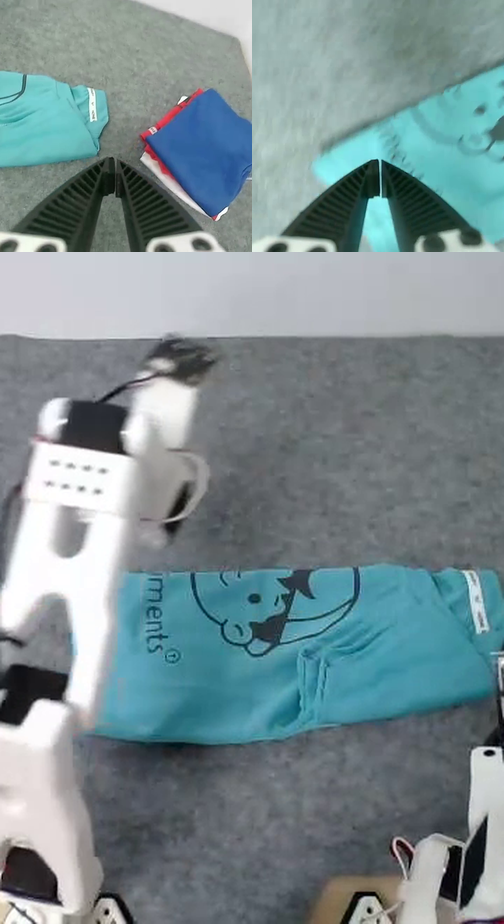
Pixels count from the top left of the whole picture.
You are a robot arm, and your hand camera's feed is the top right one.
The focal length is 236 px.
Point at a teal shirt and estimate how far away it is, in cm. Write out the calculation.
Pixel: (472, 183)
Endpoints: (433, 96), (498, 241)
Apparent span = sqrt((498 - 433)^2 + (241 - 96)^2) = 159 px
Actual span: about 15.1 cm
Depth = focal length * actual span / apparent span = 236 * 15.1 / 159 = 22.4 cm
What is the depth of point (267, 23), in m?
0.197
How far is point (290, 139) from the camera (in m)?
0.215
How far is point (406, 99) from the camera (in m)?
0.205
